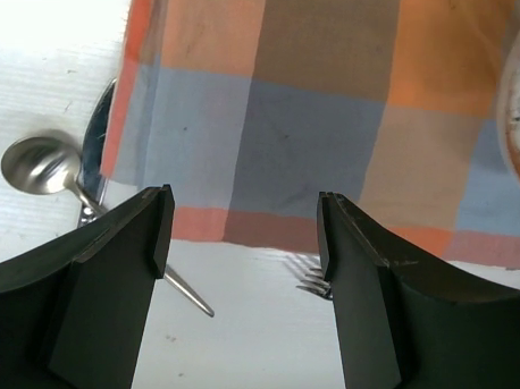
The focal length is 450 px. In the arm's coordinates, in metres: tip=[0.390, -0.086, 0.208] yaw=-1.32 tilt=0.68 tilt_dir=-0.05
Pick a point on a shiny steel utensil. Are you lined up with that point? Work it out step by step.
Shiny steel utensil: pixel (41, 166)
Spot straight below the gripper: (191, 115)
Error right in the picture ≈ -0.104 m
Error up in the picture ≈ -0.031 m
Picture right, in the arm's axes = (cos(yaw), sin(yaw)) = (cos(-1.32), sin(-1.32)) = (0.248, -0.969)
Picture up, in the arm's axes = (-sin(yaw), cos(yaw)) = (0.969, 0.248)
Move = error right × picture right + error up × picture up = -0.104 × (0.248, -0.969) + (-0.031) × (0.969, 0.248) = (-0.056, 0.093) m
Target = tip + move = (0.390, -0.086) + (-0.056, 0.093) = (0.334, 0.007) m
Length of the move = √((-0.056)² + 0.093²) = 0.109 m
Lined up (within 0.02 m)? 0.109 ≥ 0.02, so no
